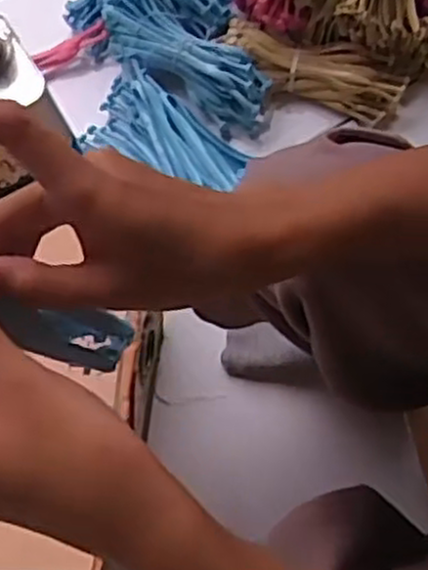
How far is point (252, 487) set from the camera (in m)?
0.764

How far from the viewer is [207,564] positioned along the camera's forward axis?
261 millimetres

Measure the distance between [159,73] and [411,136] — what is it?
0.299 meters

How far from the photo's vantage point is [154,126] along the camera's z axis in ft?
2.691

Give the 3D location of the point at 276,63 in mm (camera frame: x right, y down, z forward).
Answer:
(70, -250, 824)

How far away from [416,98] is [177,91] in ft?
0.898

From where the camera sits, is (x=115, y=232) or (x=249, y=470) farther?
(x=249, y=470)

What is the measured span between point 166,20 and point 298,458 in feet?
1.597

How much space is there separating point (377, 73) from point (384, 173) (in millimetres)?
521

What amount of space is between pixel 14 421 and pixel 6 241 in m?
0.071

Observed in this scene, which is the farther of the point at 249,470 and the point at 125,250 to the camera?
the point at 249,470

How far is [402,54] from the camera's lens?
800 millimetres

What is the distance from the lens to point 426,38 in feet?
2.578

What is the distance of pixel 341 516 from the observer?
1.305 ft

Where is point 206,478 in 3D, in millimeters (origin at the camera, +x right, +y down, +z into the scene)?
(-6, 184, 761)

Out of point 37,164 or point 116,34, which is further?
point 116,34

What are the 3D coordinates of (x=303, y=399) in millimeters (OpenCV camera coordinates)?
(90, 111, 765)

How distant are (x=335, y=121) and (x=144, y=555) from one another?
659 millimetres

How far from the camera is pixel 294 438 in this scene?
2.509ft

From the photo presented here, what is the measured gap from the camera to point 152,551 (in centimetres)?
25.8

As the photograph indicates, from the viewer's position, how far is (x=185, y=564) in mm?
260
